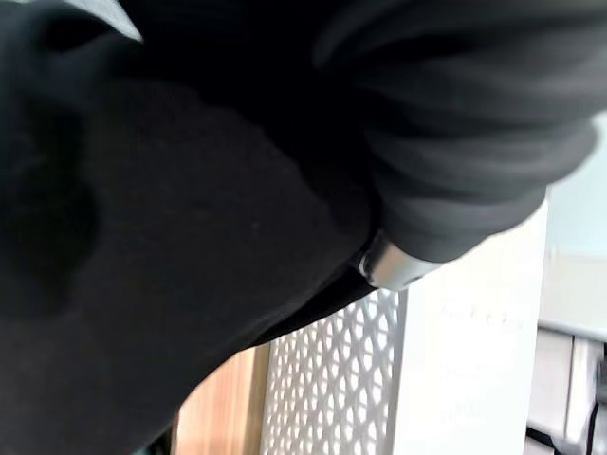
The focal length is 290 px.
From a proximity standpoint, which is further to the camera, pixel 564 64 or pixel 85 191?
pixel 85 191

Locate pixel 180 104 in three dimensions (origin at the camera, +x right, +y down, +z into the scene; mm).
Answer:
(-32, -32, 69)

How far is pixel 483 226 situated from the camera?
0.07 m

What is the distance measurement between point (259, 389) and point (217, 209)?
0.23m

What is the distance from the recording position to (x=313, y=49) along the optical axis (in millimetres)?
57

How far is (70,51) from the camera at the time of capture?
0.221 feet

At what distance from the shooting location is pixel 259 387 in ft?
0.84

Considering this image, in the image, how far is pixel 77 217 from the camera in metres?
0.07

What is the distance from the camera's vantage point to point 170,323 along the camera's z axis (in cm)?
7.6

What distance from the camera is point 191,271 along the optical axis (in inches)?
2.88

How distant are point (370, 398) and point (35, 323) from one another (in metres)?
0.14

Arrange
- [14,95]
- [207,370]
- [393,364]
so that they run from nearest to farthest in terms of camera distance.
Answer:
[14,95] → [207,370] → [393,364]

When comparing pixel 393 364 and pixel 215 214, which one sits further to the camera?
pixel 393 364

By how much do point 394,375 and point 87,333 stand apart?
125 millimetres

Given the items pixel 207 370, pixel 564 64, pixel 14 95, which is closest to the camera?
pixel 564 64

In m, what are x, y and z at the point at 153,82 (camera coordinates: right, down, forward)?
(-0.037, -0.036, 0.067)

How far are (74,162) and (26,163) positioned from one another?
11 mm

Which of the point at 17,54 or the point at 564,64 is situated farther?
the point at 17,54

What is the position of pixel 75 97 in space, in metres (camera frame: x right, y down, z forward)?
(-0.054, -0.032, 0.065)

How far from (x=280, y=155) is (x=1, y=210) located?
6.5 centimetres

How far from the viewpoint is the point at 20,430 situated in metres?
0.07

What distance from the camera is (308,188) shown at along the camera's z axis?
0.243ft

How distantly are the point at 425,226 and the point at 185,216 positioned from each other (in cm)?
5.9
